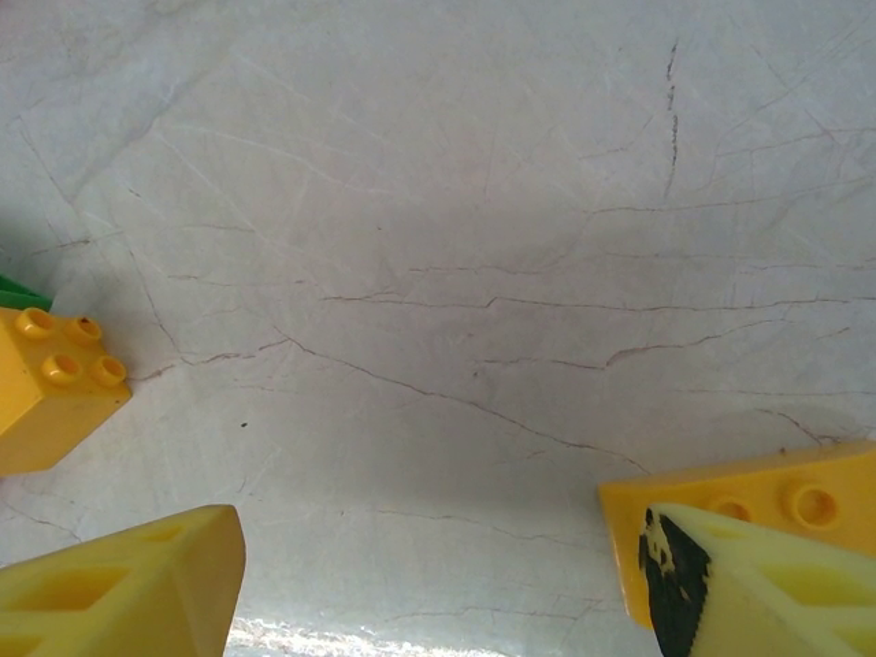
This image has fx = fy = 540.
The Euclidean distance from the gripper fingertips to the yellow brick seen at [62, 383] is 12 centimetres.
